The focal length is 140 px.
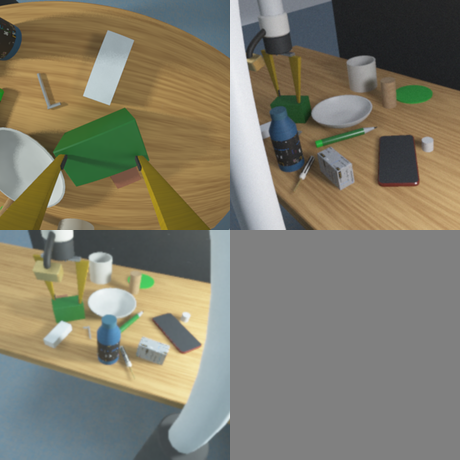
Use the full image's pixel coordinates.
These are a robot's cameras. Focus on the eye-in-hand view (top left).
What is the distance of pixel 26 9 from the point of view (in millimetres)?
121

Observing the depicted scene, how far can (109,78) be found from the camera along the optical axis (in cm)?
14.0

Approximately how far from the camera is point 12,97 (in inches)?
5.88

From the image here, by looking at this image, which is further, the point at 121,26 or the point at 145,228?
the point at 145,228

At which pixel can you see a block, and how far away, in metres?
(101, 147), 0.122 metres

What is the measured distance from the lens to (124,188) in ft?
0.67

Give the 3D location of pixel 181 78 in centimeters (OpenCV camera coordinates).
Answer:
(9.0, -4.8, 16.9)

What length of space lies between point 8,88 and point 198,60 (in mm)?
265

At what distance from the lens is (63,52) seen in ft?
0.48

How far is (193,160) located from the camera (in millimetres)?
206

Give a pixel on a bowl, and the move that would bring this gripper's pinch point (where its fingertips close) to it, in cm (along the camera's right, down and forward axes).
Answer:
(16,162), offset (-13.9, 3.6, 4.7)

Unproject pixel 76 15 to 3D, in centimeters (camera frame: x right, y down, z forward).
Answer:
(-4.5, -12.2, 13.5)

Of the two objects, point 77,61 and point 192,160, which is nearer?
point 77,61

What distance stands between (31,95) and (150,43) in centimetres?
16.3

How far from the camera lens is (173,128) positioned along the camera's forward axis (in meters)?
0.18

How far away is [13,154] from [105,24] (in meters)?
0.22

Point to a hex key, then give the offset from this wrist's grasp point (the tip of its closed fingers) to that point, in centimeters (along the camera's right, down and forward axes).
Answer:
(45,95), offset (-7.1, -6.2, 2.9)

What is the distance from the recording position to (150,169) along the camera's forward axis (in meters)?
0.10

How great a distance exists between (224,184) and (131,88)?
345mm

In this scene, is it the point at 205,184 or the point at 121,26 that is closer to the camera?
the point at 121,26
